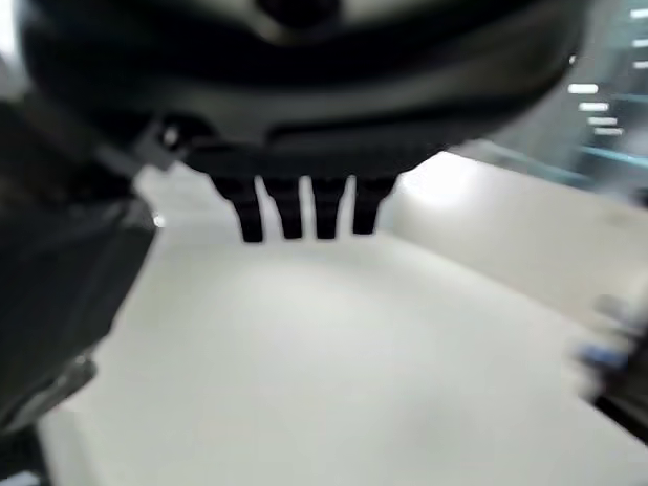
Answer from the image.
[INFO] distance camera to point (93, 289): 0.087 m
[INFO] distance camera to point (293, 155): 0.066 m
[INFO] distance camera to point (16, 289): 0.072 m
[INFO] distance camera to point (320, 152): 0.065 m
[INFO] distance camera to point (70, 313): 0.086 m
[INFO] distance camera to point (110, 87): 0.048 m
